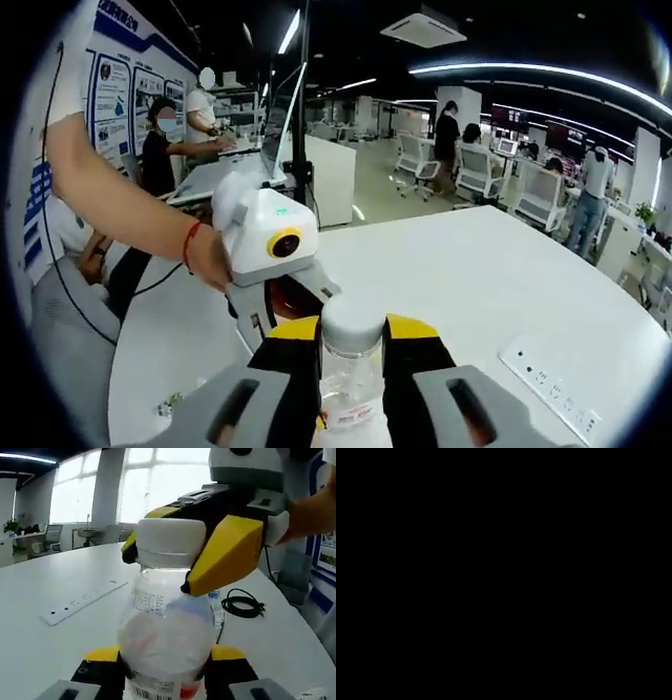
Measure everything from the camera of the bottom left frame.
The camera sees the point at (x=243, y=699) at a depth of 4.5 cm.
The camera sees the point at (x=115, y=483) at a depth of 259.1 cm.
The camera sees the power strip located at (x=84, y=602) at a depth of 33.8 cm.
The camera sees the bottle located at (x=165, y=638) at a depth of 7.1 cm.
